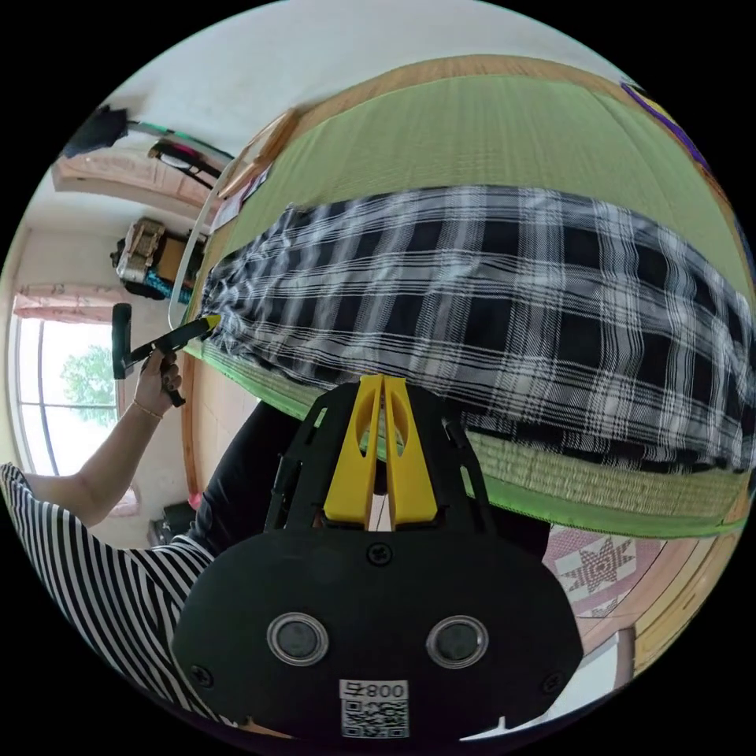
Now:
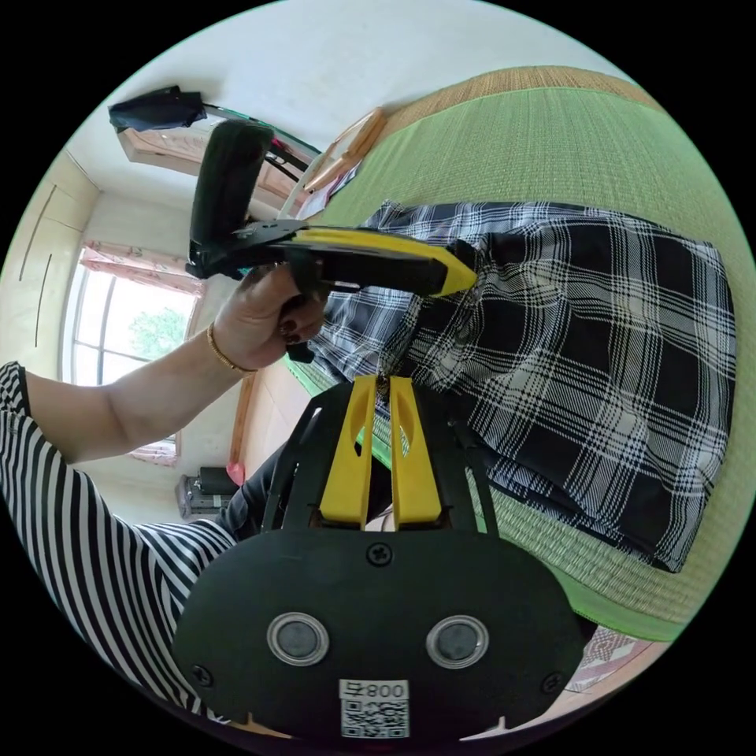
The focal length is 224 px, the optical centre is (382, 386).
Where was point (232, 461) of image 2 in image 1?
[192, 493]
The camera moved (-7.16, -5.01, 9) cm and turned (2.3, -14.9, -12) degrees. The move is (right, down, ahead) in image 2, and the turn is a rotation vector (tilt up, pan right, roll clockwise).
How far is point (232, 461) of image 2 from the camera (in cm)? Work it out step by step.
In image 1: (192, 493)
Lens distortion: too large to triangulate
Depth by eye ≈ 324.0 cm
